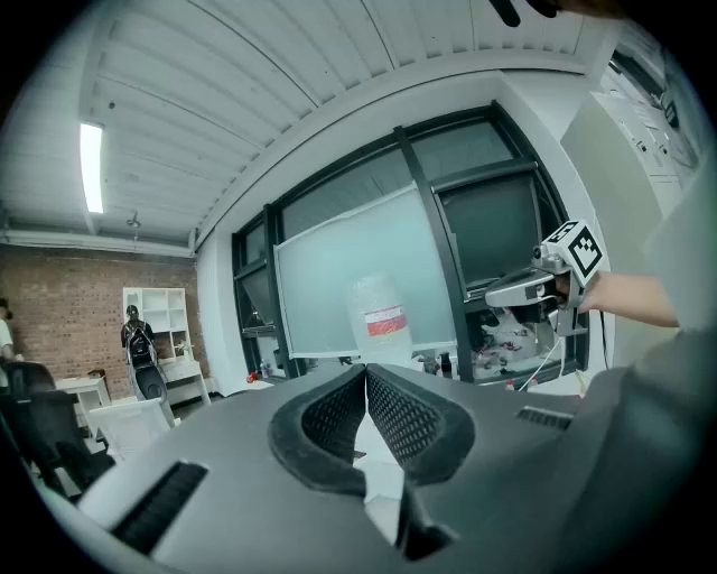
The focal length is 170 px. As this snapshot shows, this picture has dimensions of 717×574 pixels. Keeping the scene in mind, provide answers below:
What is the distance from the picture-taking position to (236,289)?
2.138m

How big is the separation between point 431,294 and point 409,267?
25.8cm

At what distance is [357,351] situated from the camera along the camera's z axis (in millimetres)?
1406

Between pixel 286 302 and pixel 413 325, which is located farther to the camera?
pixel 286 302

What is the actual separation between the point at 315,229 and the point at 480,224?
1.430 m

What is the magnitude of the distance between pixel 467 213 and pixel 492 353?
107.4 cm

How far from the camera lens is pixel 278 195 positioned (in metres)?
1.754

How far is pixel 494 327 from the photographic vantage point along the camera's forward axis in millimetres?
1046

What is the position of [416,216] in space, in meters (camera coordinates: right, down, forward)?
(0.428, -0.513, 1.196)

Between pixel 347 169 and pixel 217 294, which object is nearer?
pixel 347 169

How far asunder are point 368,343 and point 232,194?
2309 mm

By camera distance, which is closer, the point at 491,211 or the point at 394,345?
the point at 394,345

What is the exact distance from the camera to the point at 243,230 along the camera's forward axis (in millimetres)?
2216

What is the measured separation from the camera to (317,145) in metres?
1.250

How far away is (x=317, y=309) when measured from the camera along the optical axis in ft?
5.280

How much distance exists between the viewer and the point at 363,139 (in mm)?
1241

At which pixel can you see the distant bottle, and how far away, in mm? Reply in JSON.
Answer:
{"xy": [381, 321], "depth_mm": 681}

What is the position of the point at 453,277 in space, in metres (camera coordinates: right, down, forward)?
(0.601, -0.046, 1.006)
